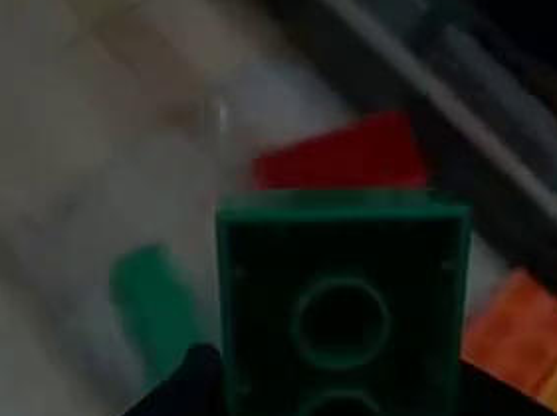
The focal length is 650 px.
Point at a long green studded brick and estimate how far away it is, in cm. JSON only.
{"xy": [339, 260], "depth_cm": 7.9}
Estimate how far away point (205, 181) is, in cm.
27.8
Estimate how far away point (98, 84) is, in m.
0.290
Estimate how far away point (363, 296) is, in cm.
8.0
